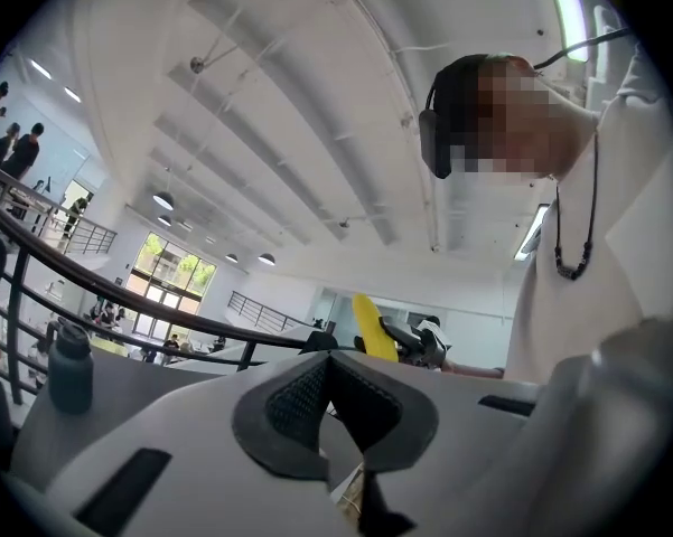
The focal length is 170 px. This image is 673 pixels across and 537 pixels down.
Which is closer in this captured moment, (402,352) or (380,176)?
(402,352)

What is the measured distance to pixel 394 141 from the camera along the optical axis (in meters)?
1.747

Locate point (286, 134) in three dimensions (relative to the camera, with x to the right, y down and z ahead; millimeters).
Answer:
(-681, -1853, 1913)

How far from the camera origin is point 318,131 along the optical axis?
69.30 inches

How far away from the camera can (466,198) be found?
2.067 metres

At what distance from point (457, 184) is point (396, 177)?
2.835ft

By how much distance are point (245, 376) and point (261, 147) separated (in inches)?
120.13

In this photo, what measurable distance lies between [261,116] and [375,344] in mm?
2785

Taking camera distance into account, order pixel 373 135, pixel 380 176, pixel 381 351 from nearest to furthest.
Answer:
pixel 381 351
pixel 373 135
pixel 380 176

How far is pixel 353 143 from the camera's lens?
1.922 m

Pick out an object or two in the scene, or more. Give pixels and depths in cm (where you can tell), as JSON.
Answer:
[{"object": "bottle", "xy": [71, 368]}, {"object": "corn cob", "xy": [371, 326], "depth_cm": 28.4}]

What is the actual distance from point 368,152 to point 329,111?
72.9 cm

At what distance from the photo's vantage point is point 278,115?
1651 mm

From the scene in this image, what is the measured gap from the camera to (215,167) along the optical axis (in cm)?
247.0

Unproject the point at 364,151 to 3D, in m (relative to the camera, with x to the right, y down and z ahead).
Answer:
(0.384, -1.571, 1.990)

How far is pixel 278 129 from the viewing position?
1.844 meters

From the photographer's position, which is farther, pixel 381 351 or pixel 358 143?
pixel 358 143

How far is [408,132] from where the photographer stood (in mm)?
1466
